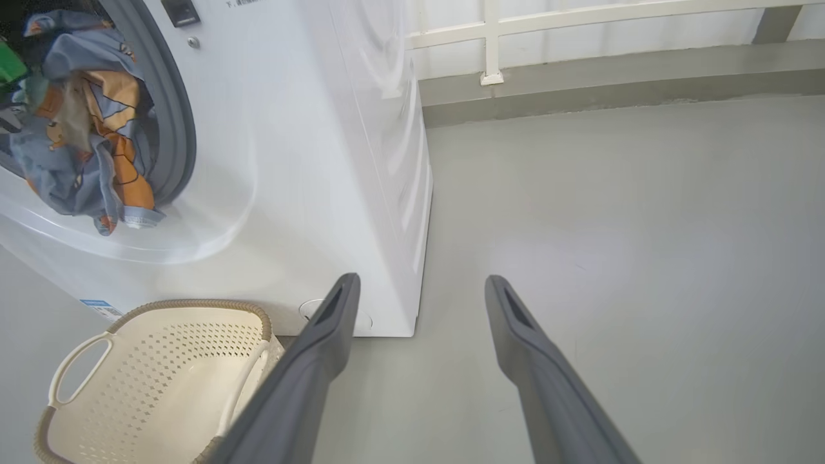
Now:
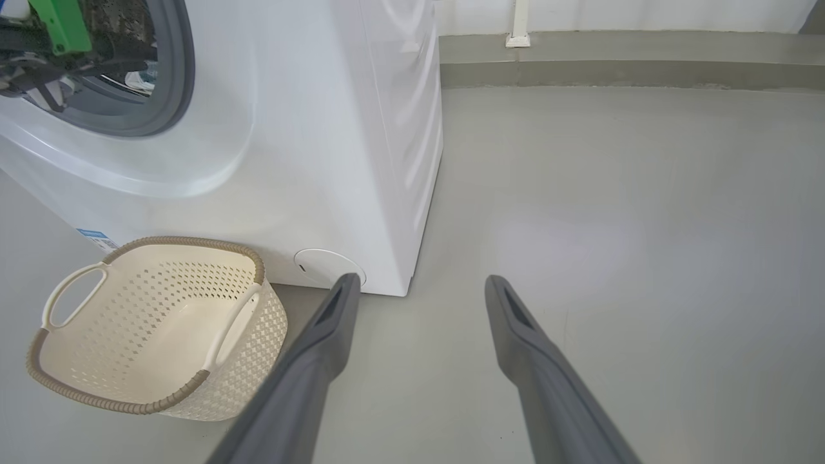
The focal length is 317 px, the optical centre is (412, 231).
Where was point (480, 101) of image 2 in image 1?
[463, 137]
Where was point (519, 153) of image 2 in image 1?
[506, 183]
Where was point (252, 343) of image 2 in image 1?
hidden
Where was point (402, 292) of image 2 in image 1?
[409, 333]
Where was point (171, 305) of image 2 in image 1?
[177, 368]
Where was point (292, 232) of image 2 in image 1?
[296, 285]
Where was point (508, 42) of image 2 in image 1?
[482, 81]
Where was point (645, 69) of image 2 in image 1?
[614, 92]
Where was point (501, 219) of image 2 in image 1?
[496, 249]
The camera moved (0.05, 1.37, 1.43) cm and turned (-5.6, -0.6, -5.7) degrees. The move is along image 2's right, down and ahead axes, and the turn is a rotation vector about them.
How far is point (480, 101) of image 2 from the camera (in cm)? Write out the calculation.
In image 1: (463, 137)
Lens distortion: small
With the camera's turn undone = (463, 137) rotated by (5.6, 0.6, 5.7) degrees = (479, 108)
Disparity in y = 108 - 101 = 7 px, too small to triangulate
Depth by eye ≈ 84.0 cm
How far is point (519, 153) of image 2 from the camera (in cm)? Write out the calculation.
In image 1: (506, 183)
Lens distortion: small
With the camera's turn undone = (506, 183) rotated by (5.6, 0.6, 5.7) degrees = (517, 161)
Disparity in y = 161 - 153 = 8 px, too small to triangulate
Depth by eye ≈ 68.1 cm
